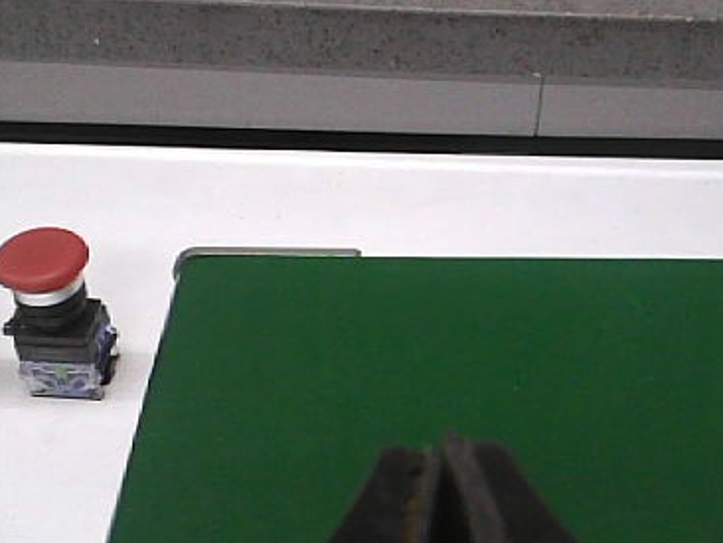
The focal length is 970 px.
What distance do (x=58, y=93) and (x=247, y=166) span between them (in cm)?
12.0

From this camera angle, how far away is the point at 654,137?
59.6 cm

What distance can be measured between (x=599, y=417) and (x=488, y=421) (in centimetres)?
4.2

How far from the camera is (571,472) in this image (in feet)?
1.100

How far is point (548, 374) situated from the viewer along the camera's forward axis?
0.371m

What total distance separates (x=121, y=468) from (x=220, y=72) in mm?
254

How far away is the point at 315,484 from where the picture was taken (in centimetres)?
33.4

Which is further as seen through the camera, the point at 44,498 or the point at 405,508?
the point at 44,498

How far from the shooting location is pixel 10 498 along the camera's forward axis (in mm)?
414

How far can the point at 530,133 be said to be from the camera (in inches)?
23.59

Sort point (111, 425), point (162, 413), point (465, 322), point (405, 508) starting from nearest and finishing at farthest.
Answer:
point (405, 508) → point (162, 413) → point (465, 322) → point (111, 425)

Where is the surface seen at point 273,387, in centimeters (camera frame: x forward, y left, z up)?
(36.8, 3.3, -4.4)

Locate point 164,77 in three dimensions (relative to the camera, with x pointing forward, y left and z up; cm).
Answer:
(58.4, 11.5, 11.4)

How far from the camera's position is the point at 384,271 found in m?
0.416

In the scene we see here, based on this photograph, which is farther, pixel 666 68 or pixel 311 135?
pixel 311 135

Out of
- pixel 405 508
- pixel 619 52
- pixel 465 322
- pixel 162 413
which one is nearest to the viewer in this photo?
pixel 405 508

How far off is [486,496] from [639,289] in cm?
32.6

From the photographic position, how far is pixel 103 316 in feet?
1.478

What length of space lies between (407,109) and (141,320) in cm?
20.8

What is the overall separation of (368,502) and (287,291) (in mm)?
310

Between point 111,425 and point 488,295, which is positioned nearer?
point 488,295

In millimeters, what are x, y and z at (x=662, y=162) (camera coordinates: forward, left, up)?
(592, -187, 68)

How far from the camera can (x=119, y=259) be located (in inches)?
20.84
